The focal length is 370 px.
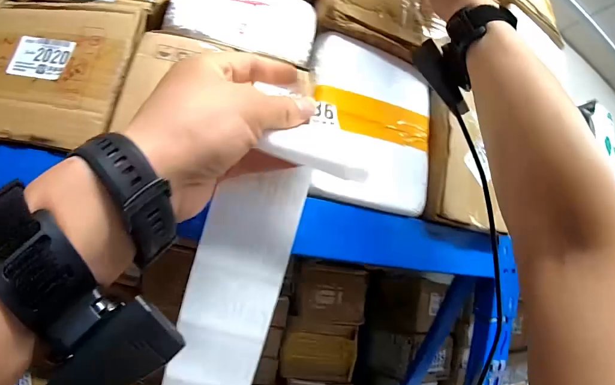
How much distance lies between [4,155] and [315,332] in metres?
0.451

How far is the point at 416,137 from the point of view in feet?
1.207

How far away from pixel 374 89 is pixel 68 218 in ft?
1.025

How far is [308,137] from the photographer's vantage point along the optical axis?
32.5cm

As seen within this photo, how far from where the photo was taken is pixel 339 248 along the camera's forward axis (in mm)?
336

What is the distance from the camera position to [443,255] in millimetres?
357

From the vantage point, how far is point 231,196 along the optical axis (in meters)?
0.239

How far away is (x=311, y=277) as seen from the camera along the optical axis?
526mm

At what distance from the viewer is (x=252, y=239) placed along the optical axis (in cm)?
24.0

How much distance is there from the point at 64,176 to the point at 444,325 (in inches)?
19.80

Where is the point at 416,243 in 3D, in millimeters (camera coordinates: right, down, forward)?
(109, 49, 355)

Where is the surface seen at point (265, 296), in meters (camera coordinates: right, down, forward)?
(-0.028, 0.069, 0.238)

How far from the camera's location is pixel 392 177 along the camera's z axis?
346 millimetres

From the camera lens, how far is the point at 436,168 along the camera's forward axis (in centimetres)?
36.3

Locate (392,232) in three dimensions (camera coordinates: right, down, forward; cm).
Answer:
(8.3, 3.9, 35.3)
